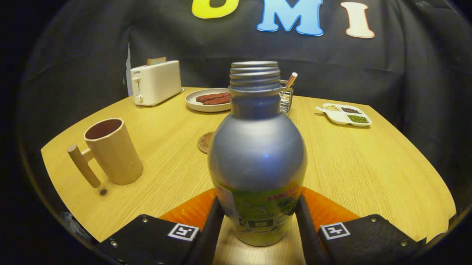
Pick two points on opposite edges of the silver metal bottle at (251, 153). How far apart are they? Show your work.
Physical span: about 5.4 cm
Endpoints: (208, 153), (305, 153)
Apparent span = 305 - 208 = 97 px
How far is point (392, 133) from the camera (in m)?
0.368
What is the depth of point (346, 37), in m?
0.580
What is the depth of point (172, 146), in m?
0.288
